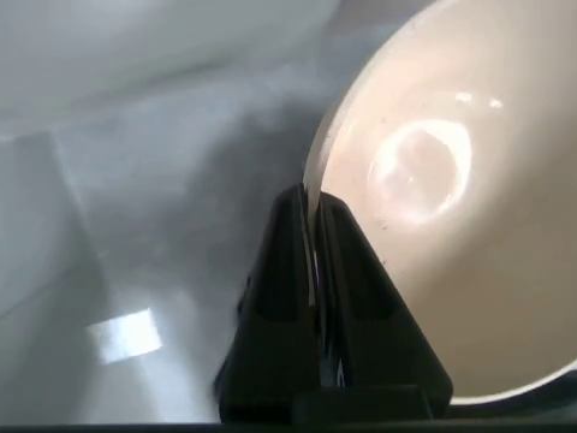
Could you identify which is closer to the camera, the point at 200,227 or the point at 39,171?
the point at 39,171

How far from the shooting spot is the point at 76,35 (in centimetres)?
22.5

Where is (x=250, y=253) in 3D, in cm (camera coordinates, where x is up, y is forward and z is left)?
(-6.7, 72.0, 7.0)

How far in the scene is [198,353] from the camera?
0.76 m

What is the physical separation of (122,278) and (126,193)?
161 mm

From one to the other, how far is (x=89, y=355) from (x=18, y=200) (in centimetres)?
26.3

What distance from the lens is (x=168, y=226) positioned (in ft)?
2.30

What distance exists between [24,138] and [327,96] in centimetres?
47.8

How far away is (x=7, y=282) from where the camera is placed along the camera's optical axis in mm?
479

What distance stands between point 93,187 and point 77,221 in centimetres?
6.7

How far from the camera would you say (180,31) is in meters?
0.28

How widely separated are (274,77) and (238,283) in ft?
1.22

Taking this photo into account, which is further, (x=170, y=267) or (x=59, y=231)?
(x=170, y=267)

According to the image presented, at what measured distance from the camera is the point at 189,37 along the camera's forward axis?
0.974ft

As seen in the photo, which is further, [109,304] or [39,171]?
[109,304]

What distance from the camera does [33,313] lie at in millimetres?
509

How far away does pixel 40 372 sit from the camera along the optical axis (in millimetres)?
493

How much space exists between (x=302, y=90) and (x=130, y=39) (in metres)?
0.43

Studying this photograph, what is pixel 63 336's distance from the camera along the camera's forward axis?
0.56m

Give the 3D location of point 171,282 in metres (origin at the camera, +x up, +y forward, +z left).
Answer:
(-0.122, 0.722, 0.218)

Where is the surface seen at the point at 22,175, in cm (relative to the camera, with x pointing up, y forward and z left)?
(6.0, 55.5, 38.5)
